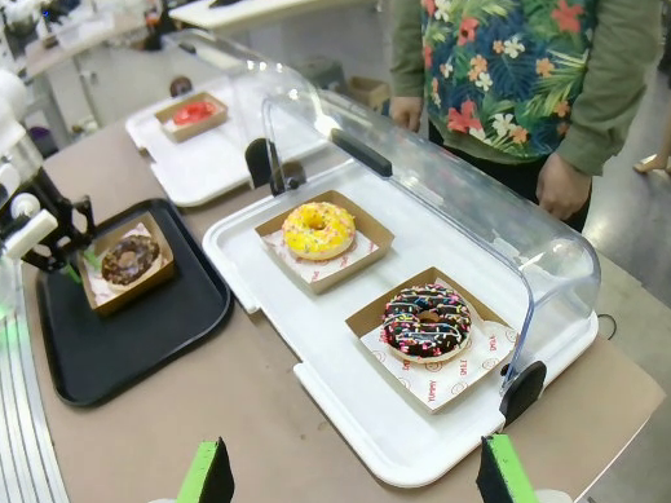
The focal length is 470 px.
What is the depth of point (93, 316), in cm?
55.2
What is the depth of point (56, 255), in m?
0.539
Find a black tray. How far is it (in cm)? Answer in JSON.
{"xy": [101, 356], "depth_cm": 51.0}
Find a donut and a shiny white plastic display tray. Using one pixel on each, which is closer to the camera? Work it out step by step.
Donut: at (428, 322), depth ≈ 47.7 cm
Shiny white plastic display tray: at (407, 445), depth ≈ 42.2 cm
Depths: 42.2 < 47.7
Closer to the camera: shiny white plastic display tray
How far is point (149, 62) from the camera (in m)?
2.751
